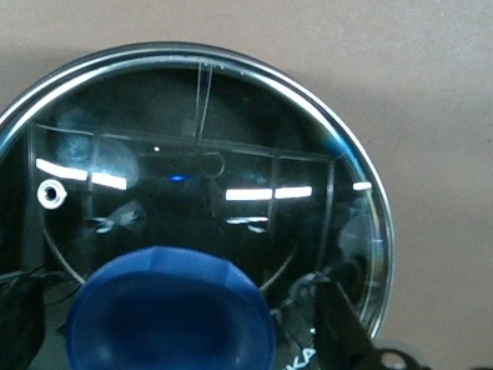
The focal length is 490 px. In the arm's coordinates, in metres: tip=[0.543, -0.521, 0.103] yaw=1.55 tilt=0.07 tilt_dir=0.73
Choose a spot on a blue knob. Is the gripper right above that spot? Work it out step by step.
Blue knob: pixel (166, 329)
Where the gripper would land: (179, 311)
Error right in the picture ≈ -0.003 m
Error up in the picture ≈ 0.007 m (measured parallel to the ground, though from here the point appears below the landing spot)
Picture right, in the arm's axes = (cos(yaw), sin(yaw)) = (cos(1.55), sin(1.55)) = (0.021, 1.000)
Picture up, in the arm's axes = (-sin(yaw), cos(yaw)) = (-1.000, 0.021)
Move = error right × picture right + error up × picture up = -0.003 × (0.021, 1.000) + 0.007 × (-1.000, 0.021) = (-0.007, -0.003) m
Goal = tip + move = (0.543, -0.521) + (-0.007, -0.003) = (0.536, -0.524) m
Distance to move = √((-0.007)² + (-0.003)²) = 0.008 m
Lined up (within 0.02 m)? 0.008 < 0.02, so yes
